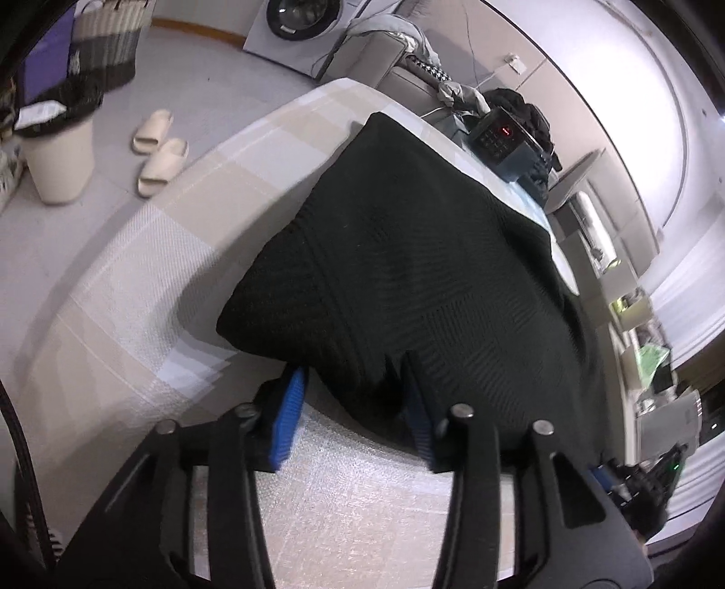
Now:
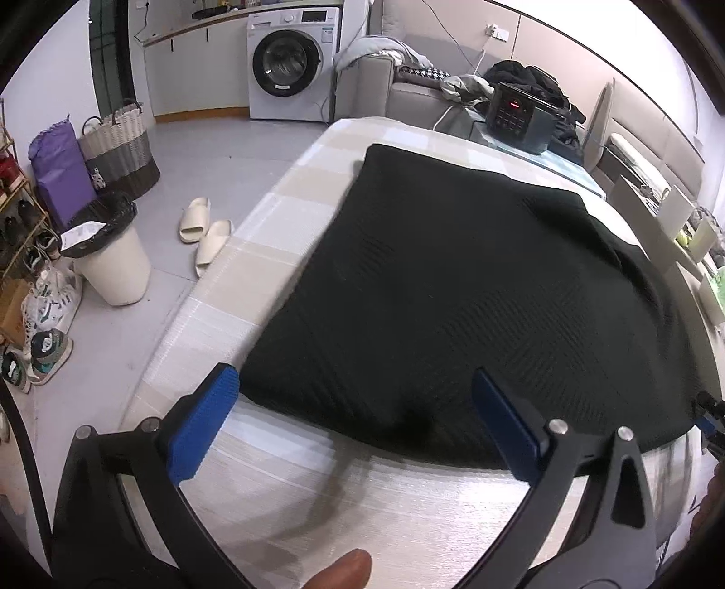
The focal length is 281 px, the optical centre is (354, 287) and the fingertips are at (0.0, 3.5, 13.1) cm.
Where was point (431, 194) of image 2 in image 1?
[423, 182]
